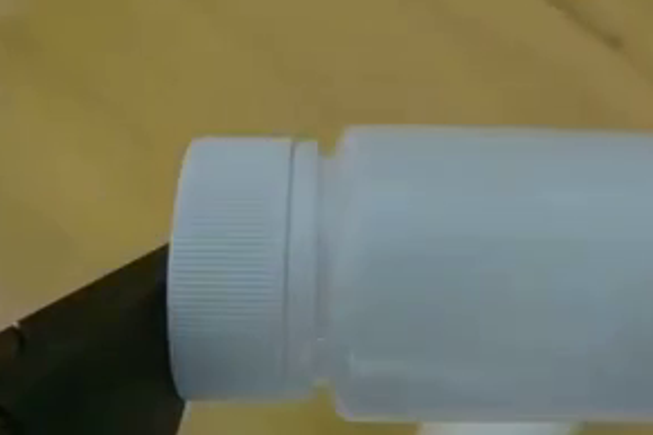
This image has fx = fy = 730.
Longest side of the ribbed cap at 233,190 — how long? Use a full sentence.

Physically, the ribbed cap at 233,190 is about 0.032 metres in length.

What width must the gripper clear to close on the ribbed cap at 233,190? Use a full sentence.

The span of the ribbed cap at 233,190 from edge to edge is 0.014 metres.

